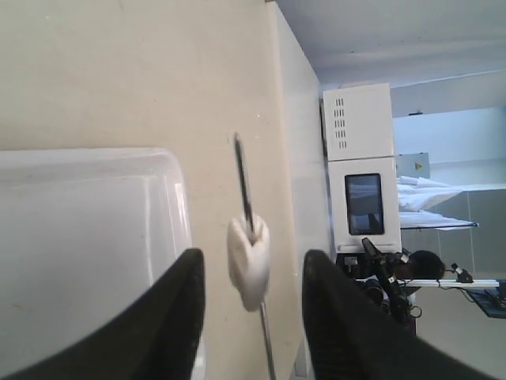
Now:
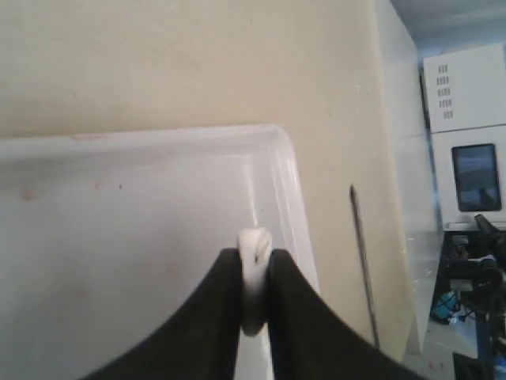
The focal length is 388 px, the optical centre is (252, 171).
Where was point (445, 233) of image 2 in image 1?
[337, 254]
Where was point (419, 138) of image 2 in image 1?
[317, 165]
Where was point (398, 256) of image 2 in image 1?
[291, 278]
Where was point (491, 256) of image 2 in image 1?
[374, 276]
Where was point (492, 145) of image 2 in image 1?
[379, 174]
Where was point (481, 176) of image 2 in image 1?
[369, 203]
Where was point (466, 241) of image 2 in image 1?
[356, 263]
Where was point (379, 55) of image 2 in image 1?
[282, 85]
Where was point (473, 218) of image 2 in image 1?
[361, 241]
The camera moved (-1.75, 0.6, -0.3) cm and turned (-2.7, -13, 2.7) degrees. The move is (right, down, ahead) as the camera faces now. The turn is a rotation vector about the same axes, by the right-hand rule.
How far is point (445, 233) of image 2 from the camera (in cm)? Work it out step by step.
In image 1: (337, 254)
Lens distortion: small
With the camera's turn undone = (337, 254) rotated by (2.7, 13, -2.7) degrees = (438, 234)
Shift in x = 438 - 445 = -7 px, too small to triangulate
Depth ~ 142.4 cm
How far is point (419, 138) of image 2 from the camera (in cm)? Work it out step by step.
In image 1: (317, 165)
Lens distortion: small
With the camera's turn undone = (317, 165) rotated by (2.7, 13, -2.7) degrees = (412, 140)
Shift in x = 412 - 419 = -7 px, too small to triangulate
Depth ~ 114.8 cm
